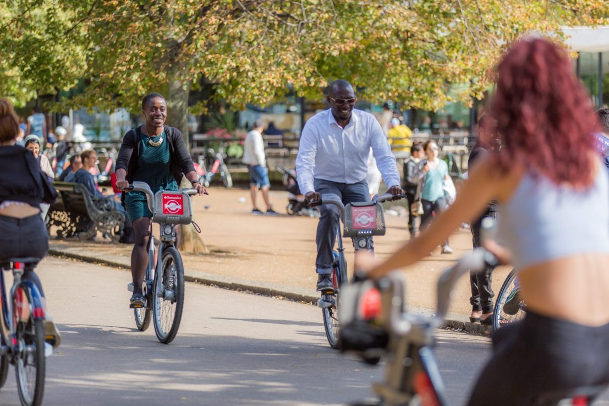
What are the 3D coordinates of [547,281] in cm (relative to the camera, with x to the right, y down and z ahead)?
(66, 21, 536)

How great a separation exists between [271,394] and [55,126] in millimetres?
67969

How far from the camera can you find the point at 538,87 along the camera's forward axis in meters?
5.31

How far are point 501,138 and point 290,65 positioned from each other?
18.3 meters

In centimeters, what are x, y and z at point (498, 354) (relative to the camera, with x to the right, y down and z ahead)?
(55, 43, 558)

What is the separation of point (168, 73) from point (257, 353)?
1206cm

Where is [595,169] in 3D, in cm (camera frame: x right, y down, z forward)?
(81, -9, 552)

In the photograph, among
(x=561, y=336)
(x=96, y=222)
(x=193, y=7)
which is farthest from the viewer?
(x=96, y=222)

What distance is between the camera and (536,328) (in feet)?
17.6

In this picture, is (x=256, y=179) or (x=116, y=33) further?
(x=256, y=179)

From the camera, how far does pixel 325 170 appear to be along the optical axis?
14.3m

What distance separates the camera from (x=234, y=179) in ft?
180

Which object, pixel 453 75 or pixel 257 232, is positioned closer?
pixel 453 75

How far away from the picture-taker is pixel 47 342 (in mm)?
9797

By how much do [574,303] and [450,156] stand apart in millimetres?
39835

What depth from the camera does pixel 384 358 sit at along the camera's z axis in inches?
521

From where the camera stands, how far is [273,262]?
82.4ft

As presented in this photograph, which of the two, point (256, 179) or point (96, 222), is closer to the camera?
point (96, 222)

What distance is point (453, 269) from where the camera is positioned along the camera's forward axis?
5.48m

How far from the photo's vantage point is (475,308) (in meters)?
15.9

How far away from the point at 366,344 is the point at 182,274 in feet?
27.6

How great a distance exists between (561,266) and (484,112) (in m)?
5.59

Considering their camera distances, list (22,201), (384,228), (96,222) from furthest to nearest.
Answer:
(96,222), (384,228), (22,201)
